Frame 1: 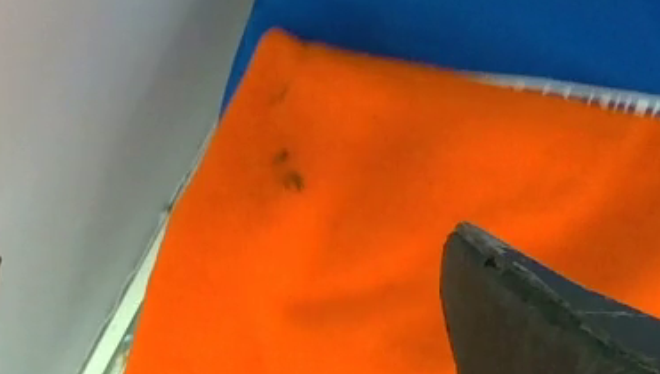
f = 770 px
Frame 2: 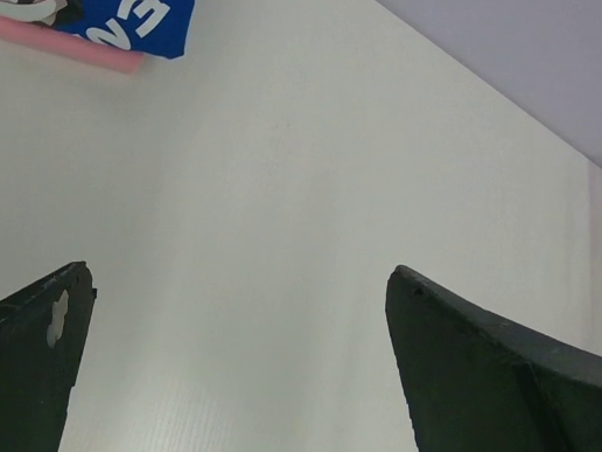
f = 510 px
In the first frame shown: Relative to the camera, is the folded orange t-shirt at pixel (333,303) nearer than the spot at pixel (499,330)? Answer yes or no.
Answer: No
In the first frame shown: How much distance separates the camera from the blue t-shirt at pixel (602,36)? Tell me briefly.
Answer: 245 millimeters or so.
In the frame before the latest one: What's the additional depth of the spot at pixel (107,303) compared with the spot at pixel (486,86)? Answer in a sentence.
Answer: The spot at pixel (107,303) is farther by 106 millimeters.
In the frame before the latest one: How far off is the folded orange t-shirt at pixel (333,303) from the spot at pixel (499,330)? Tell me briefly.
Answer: About 120 millimeters, straight-line.
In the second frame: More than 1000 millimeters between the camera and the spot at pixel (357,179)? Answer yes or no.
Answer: No
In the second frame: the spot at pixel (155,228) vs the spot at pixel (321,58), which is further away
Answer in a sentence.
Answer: That would be the spot at pixel (321,58).
